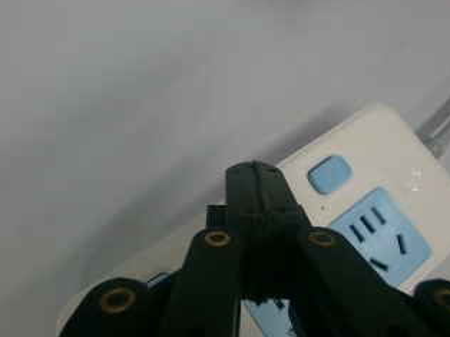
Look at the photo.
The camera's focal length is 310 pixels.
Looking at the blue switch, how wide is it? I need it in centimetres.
1.2
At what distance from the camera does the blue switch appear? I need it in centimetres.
13.0
